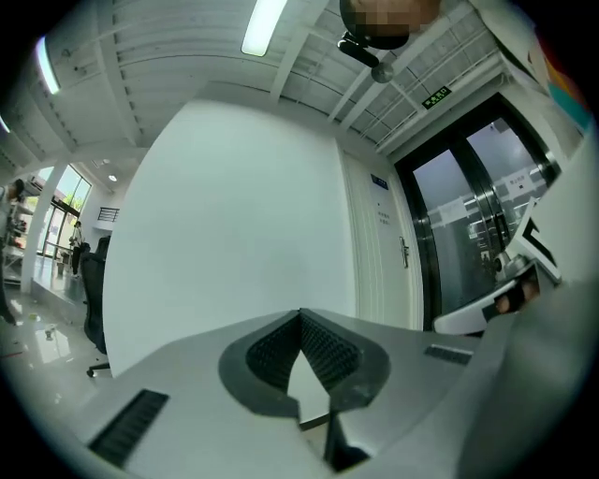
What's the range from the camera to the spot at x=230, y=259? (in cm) 65 centimeters
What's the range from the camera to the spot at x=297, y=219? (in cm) 85 centimeters
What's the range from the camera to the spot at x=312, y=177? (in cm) 99 centimeters
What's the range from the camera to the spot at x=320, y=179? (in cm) 102 centimeters
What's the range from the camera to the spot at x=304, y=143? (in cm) 106 centimeters
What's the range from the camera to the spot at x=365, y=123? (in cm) 140 centimeters
